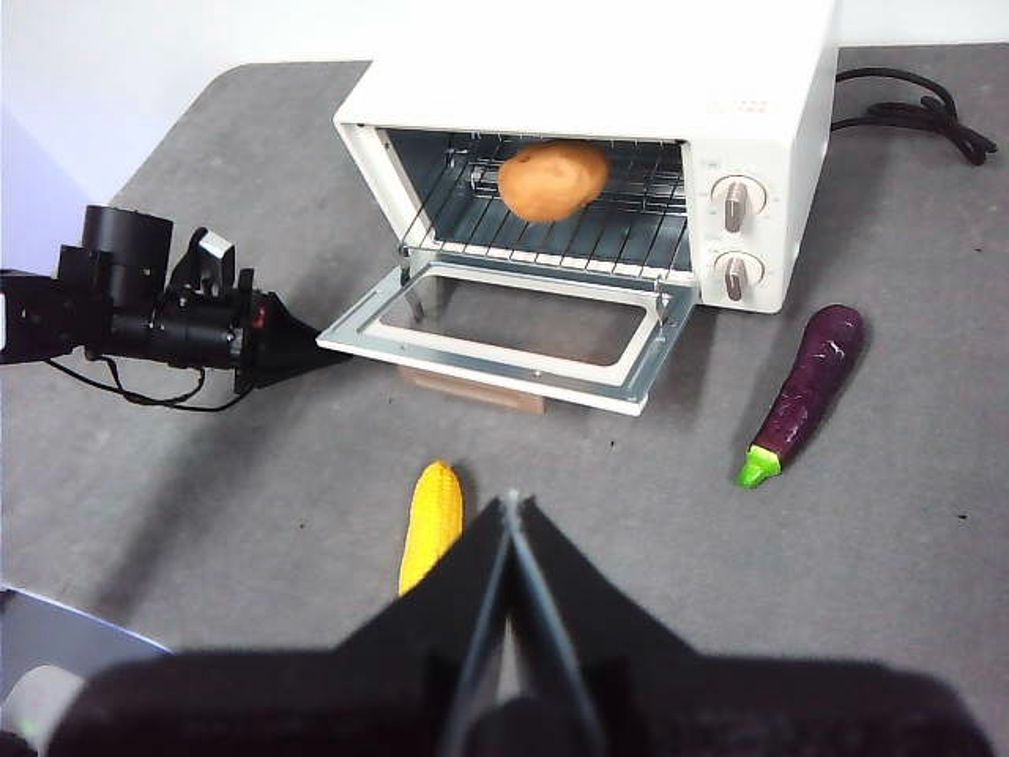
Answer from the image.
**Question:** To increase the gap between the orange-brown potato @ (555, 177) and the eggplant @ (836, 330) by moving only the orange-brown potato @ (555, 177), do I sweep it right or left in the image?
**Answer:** left

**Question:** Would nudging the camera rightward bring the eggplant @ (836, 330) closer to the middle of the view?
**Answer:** yes

